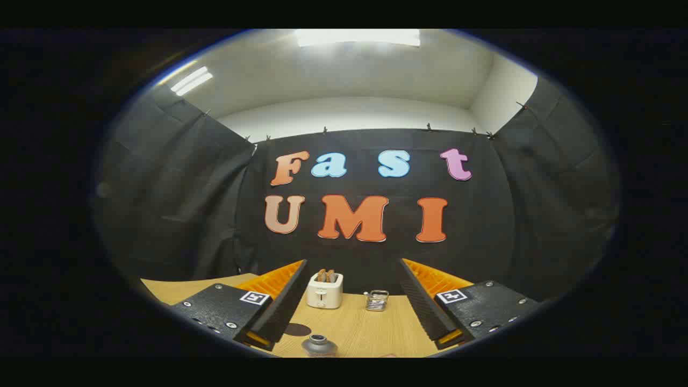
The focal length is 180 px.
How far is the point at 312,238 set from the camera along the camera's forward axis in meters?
1.032

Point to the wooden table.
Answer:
(365,328)

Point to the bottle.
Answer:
(319,345)

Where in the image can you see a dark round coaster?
(297, 329)

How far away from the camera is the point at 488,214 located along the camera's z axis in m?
0.844

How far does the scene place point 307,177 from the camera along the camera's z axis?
44.81 inches

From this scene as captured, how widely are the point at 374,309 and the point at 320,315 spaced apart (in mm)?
233

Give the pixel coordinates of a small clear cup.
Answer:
(377,300)

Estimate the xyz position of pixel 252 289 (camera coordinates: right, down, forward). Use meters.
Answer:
(-0.063, 0.066, 0.086)

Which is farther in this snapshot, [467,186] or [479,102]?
[479,102]

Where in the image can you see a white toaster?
[324,290]

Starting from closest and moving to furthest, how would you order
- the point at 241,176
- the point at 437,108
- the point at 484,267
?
the point at 484,267 → the point at 241,176 → the point at 437,108

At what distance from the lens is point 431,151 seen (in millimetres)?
1023

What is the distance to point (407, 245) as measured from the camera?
3.000 feet

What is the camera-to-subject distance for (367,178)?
105.4 cm

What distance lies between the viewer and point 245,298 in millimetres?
68

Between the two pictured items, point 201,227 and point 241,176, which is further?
point 241,176

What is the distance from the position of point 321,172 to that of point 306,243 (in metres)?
0.527

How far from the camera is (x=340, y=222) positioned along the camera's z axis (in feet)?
3.348

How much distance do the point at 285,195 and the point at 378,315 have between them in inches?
38.80

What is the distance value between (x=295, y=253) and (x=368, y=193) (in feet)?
2.050

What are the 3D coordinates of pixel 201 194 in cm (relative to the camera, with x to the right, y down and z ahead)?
(-92.9, -4.6, 81.1)
